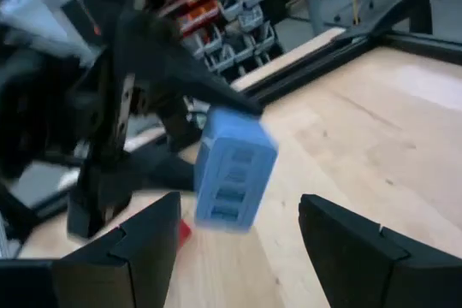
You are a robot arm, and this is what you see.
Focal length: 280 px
> How far is the charger at x=231, y=178 beyond where the jaws currently end, along the gripper axis? No need to be exact.
1 cm
